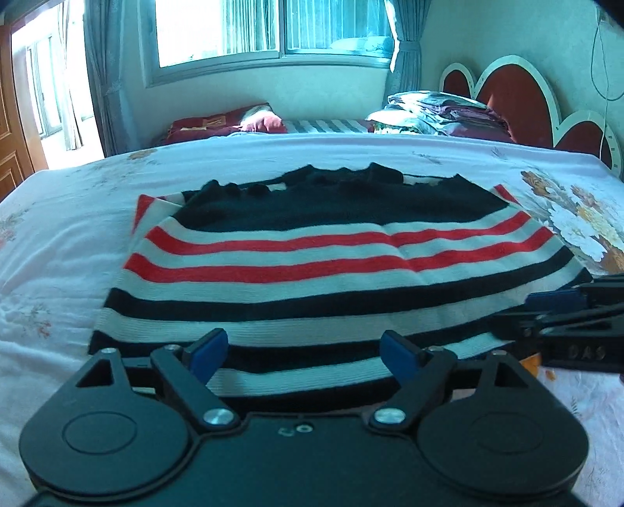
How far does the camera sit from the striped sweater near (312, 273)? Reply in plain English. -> From the viewpoint of this photo, the striped sweater near (312, 273) is 21.5 centimeters away.
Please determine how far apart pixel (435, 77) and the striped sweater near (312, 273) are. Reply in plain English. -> From pixel (435, 77) to the striped sweater near (312, 273) it is 216.9 centimeters.
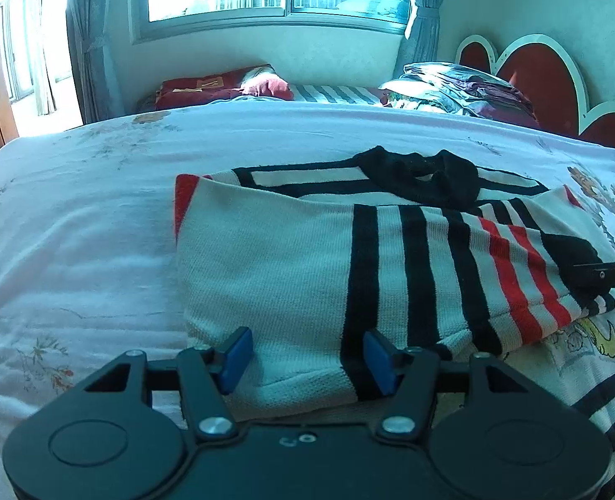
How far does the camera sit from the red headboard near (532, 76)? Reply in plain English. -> From the viewpoint of this photo, the red headboard near (532, 76) is 111.5 centimeters away.
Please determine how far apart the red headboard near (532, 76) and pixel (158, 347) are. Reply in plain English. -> From the red headboard near (532, 76) to pixel (158, 347) it is 186.5 centimeters.
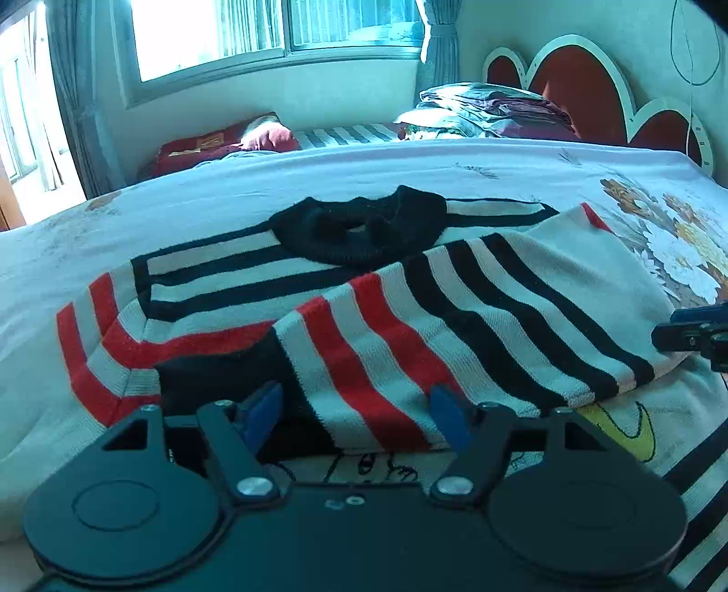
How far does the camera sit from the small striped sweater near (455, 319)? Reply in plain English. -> From the viewpoint of this photo, the small striped sweater near (455, 319) is 19.7 centimeters away.
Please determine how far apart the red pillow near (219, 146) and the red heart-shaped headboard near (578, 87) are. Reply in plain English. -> From the red pillow near (219, 146) to the red heart-shaped headboard near (578, 87) it is 162.3 centimeters.
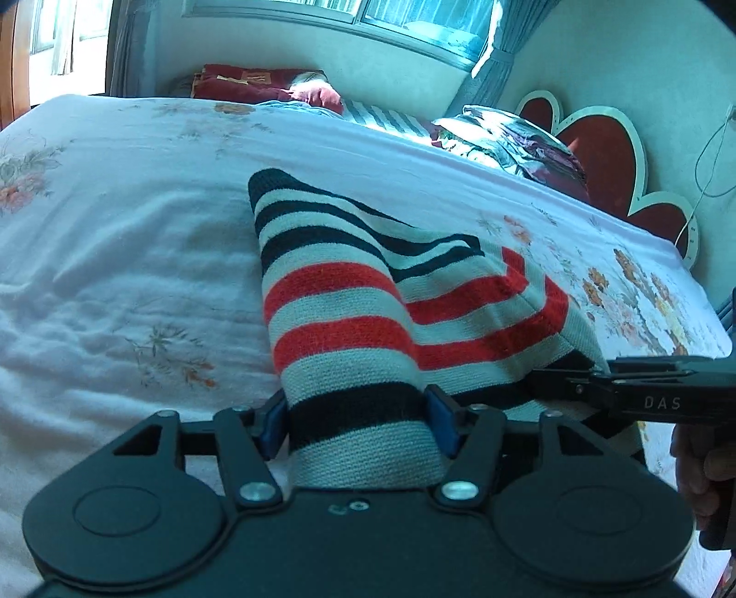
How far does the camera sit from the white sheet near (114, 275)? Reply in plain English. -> From the viewpoint of this photo, the white sheet near (114, 275) is 18.4 centimeters away.
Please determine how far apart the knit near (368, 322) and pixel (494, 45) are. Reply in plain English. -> From the knit near (368, 322) to pixel (494, 45) it is 209.6 centimeters.
